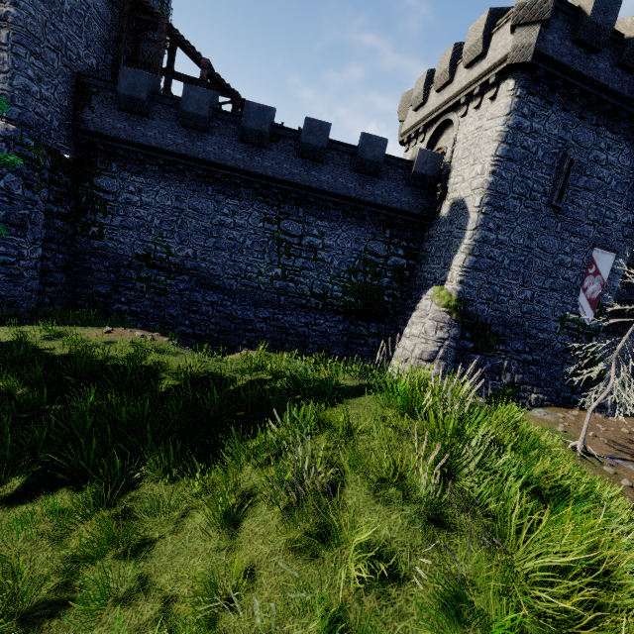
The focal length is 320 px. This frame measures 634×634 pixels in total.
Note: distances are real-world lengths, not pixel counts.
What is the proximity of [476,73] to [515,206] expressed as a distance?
267 inches

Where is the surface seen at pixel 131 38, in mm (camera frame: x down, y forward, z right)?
(-16082, 18281, -10712)

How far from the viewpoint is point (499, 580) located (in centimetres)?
350

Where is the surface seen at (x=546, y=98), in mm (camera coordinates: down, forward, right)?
(-9561, 13875, 10038)

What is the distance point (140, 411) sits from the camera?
23.6ft

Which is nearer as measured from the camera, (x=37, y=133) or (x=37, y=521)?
(x=37, y=521)

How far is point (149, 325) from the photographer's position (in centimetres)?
1706

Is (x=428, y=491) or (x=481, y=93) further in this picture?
(x=481, y=93)

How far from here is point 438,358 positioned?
14.2 m

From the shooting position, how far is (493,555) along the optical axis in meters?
3.78

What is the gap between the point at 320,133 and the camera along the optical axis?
16.0m

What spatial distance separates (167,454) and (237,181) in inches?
570

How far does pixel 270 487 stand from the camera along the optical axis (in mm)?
4504

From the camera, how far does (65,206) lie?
16.0m

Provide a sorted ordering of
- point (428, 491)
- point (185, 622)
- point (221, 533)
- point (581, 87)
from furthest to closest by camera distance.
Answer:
point (581, 87)
point (221, 533)
point (428, 491)
point (185, 622)

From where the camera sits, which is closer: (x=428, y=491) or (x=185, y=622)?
(x=185, y=622)

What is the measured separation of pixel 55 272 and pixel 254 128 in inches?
481

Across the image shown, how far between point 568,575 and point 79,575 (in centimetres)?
618

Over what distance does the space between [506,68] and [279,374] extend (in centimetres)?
1600

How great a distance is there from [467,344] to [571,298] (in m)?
6.54

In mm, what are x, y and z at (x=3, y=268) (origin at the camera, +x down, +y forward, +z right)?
(-1893, 12492, -12356)

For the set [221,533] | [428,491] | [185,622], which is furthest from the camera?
[221,533]

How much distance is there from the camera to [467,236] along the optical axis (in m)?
14.6
